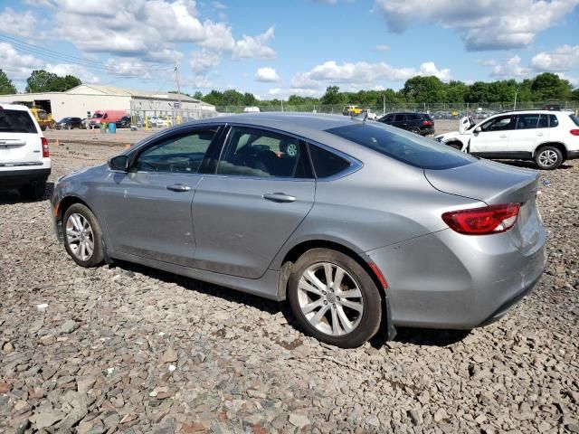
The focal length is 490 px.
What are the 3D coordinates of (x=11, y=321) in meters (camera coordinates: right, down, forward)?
(-2.34, 0.88, 4.09)

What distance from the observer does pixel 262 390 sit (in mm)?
3107

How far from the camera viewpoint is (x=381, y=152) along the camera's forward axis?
3.50 meters

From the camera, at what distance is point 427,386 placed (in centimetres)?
313

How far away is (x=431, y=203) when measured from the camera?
3070 millimetres

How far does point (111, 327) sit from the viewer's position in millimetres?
3959

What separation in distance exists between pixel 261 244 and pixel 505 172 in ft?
6.20

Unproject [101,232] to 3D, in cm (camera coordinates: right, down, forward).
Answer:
(-196, 16, 507)

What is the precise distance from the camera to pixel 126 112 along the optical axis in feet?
225

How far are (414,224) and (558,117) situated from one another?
42.0ft

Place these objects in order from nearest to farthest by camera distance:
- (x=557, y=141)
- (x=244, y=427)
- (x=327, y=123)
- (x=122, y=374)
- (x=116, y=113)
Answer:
1. (x=244, y=427)
2. (x=122, y=374)
3. (x=327, y=123)
4. (x=557, y=141)
5. (x=116, y=113)

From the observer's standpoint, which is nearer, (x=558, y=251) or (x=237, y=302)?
(x=237, y=302)

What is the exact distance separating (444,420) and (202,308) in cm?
230

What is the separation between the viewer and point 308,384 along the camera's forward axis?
10.4 ft

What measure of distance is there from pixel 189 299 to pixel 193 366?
1.22 meters

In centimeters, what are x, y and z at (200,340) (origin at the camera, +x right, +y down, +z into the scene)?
(-69, 95, 375)

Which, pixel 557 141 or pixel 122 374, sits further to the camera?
pixel 557 141

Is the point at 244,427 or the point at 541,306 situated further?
the point at 541,306

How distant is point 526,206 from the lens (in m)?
3.36

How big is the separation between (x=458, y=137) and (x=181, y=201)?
12.6 m

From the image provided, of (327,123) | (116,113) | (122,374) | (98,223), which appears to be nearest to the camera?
(122,374)

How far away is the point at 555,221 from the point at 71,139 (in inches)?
1235

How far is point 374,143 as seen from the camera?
369cm
